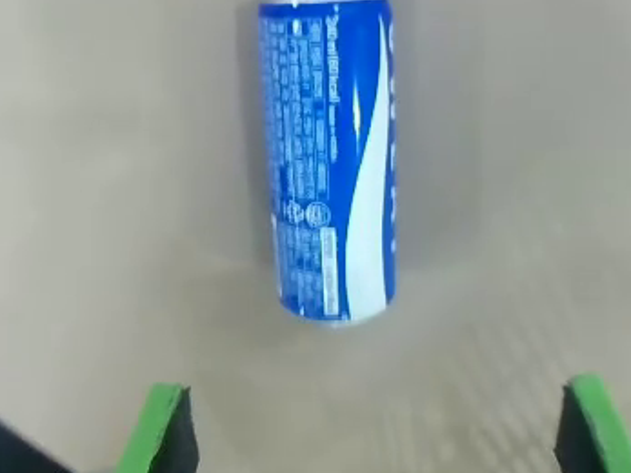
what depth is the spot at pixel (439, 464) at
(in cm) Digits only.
36.2

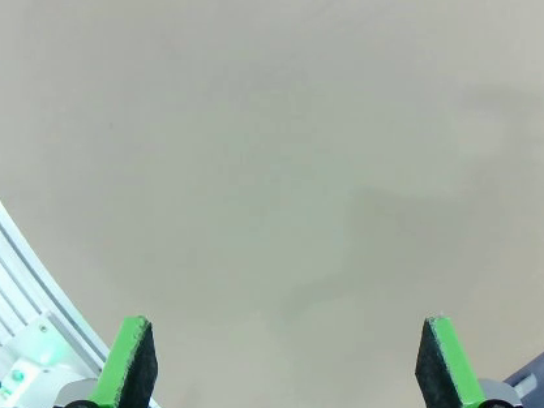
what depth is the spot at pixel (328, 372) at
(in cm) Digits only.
41.5

